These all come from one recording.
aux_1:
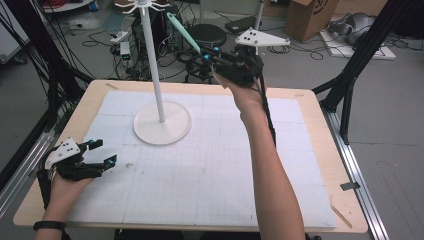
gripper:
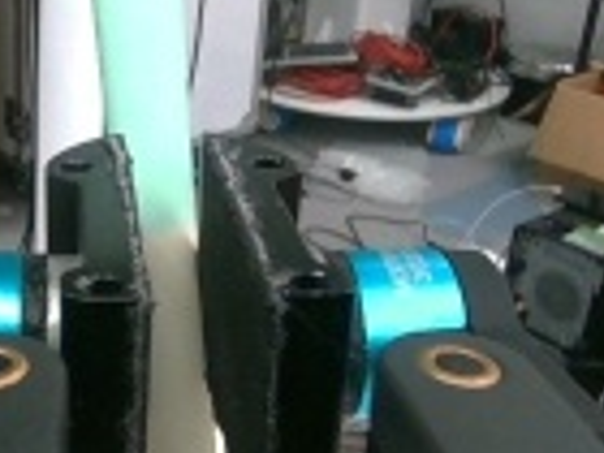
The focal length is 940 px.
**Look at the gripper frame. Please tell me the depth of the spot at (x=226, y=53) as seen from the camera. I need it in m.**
2.62 meters

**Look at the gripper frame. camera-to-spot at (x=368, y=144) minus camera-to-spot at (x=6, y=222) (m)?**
0.69 meters

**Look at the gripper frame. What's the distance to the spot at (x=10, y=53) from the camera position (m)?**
2.24 meters

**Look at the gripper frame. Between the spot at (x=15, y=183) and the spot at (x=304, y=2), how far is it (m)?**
1.23 meters

